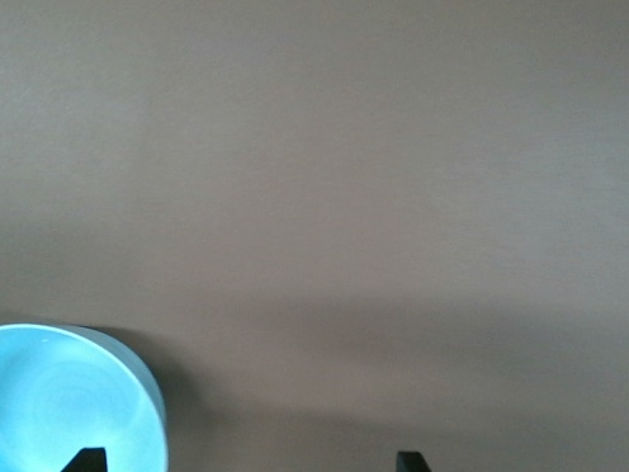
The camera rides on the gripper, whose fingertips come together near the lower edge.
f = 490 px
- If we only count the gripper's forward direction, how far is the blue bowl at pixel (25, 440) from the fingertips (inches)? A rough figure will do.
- 4 in
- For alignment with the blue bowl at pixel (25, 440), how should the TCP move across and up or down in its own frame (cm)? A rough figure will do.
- 13 cm to the left; 4 cm down
